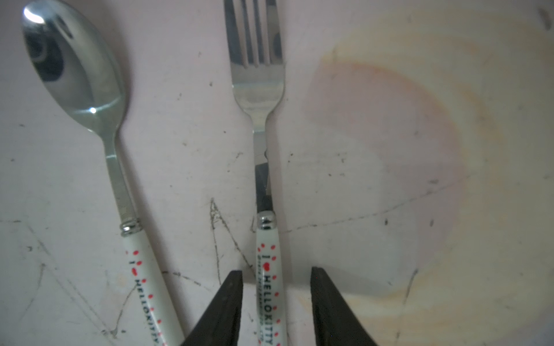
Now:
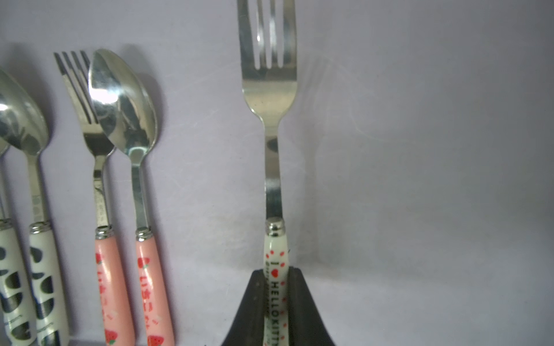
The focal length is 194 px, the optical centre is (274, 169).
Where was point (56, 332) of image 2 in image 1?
out of view
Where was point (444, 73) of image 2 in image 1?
out of view
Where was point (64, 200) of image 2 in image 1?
out of view
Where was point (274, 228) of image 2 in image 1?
moved
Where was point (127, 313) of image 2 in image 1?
out of view
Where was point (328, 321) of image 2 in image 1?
out of view
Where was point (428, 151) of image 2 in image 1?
out of view
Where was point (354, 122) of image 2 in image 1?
out of view
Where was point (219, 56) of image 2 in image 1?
out of view
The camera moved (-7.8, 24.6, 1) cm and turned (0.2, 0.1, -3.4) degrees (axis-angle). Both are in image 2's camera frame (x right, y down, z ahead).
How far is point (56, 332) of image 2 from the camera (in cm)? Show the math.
Same point in image 1: out of view, so can't triangulate
Estimated depth ≈ 12.8 cm
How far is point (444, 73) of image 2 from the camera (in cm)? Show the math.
Same point in image 1: out of view, so can't triangulate
Estimated depth ≈ 10.5 cm
